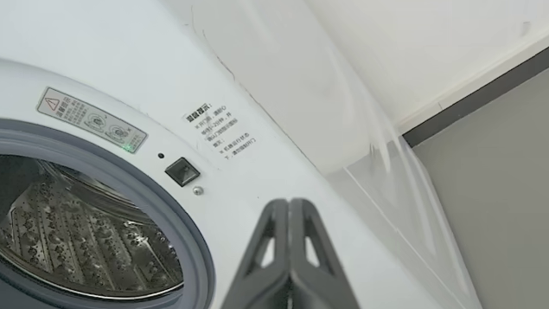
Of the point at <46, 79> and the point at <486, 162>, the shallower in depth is the point at <46, 79>.
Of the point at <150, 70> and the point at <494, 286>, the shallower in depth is the point at <150, 70>.
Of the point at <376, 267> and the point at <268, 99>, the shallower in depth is the point at <268, 99>.
